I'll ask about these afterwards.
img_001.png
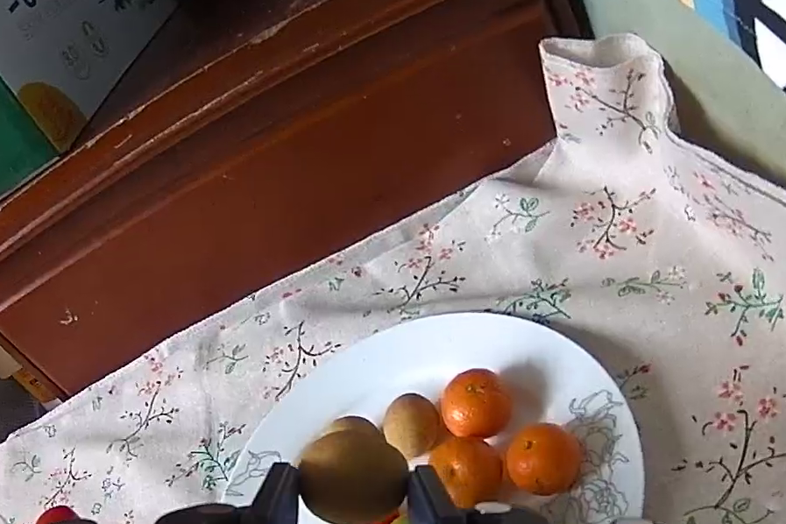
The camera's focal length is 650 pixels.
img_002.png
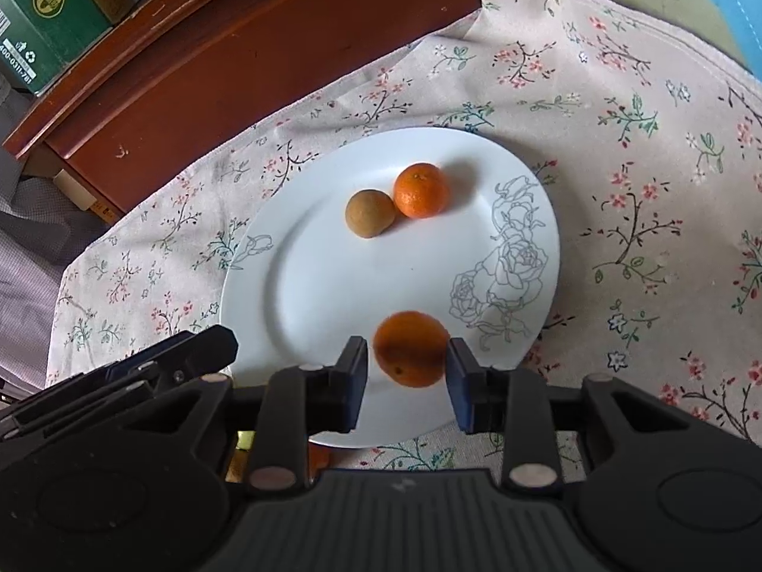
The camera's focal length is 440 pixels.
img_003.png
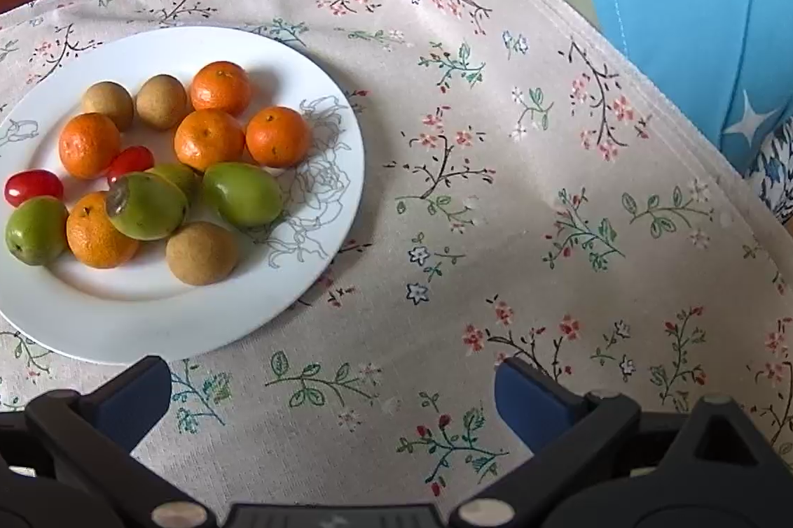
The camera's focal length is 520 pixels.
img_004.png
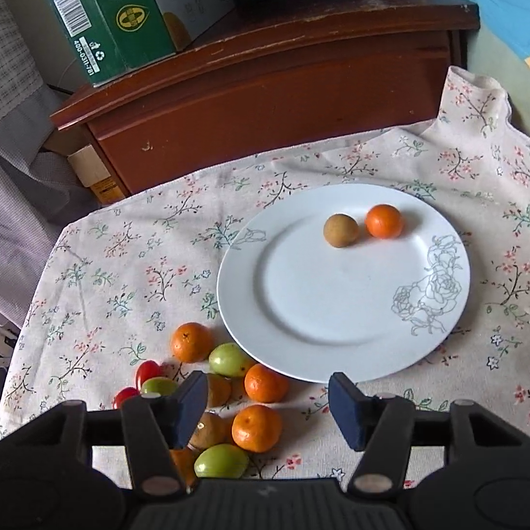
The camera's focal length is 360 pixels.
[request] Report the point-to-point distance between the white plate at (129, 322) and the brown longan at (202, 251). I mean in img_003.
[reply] They're about 4.3 cm apart.
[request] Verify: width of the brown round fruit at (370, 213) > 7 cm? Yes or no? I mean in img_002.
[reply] no
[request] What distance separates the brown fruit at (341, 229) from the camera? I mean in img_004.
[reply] Depth: 29.2 cm.
